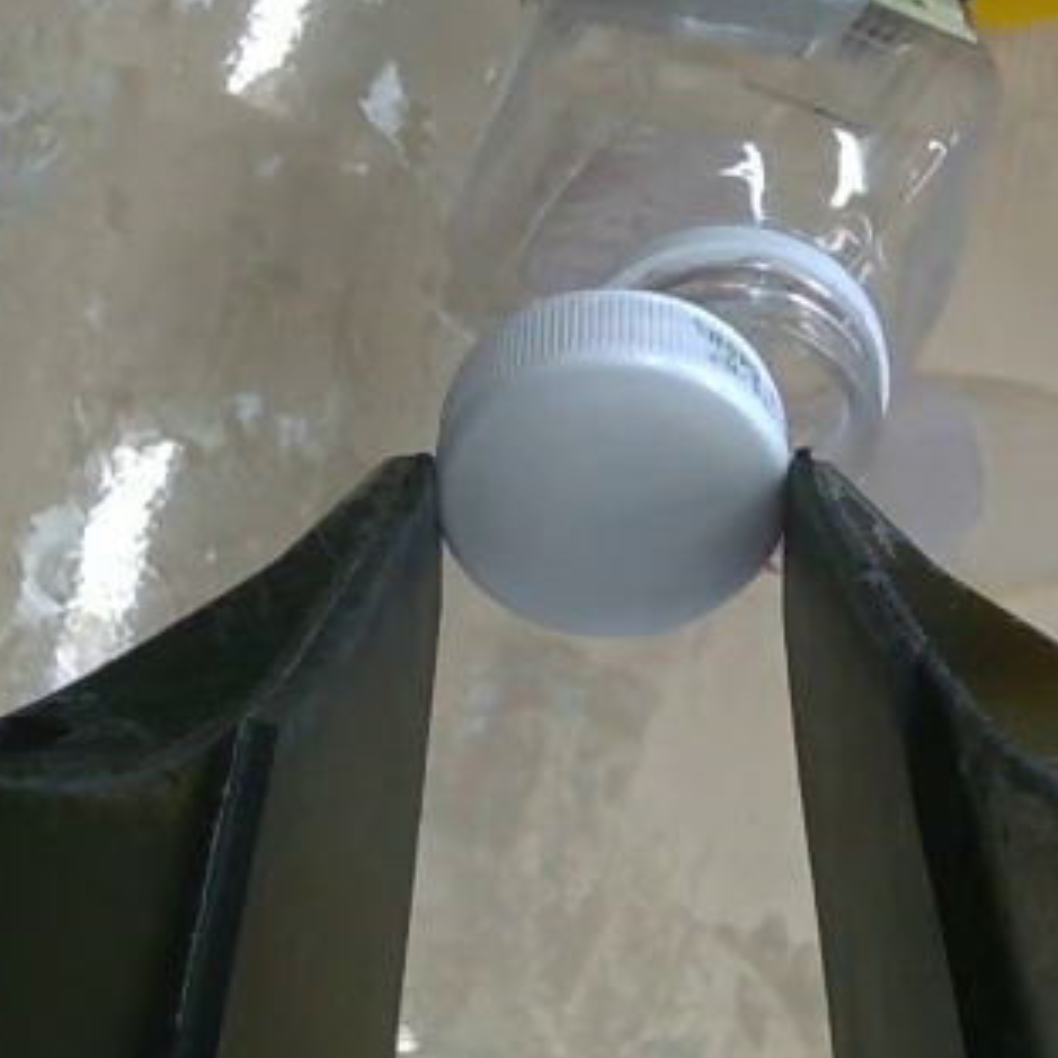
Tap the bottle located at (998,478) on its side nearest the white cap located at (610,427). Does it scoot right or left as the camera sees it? Right.
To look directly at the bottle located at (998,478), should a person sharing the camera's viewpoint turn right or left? Right.
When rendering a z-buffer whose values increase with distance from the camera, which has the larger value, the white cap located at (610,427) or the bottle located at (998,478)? The bottle.
